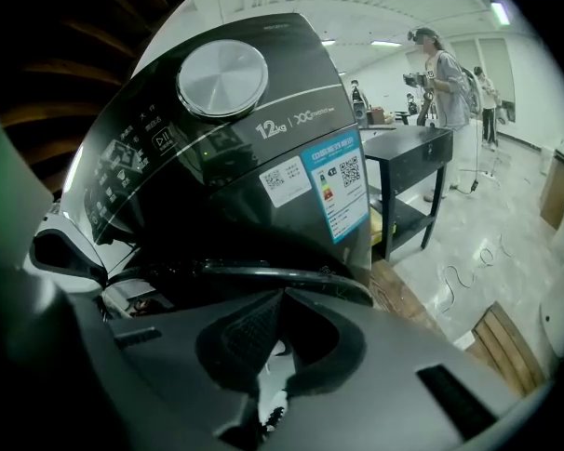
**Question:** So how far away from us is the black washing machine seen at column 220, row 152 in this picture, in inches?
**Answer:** 3.4 in.

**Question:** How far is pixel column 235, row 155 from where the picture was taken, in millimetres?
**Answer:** 91 mm.

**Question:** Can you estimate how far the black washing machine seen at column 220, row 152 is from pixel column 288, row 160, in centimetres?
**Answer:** 5.1 cm.

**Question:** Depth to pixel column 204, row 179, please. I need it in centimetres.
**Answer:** 10.6 cm.

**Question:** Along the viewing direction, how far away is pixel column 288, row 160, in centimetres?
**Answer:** 10.4 cm.

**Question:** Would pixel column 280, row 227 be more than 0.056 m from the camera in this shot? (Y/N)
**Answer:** Y.

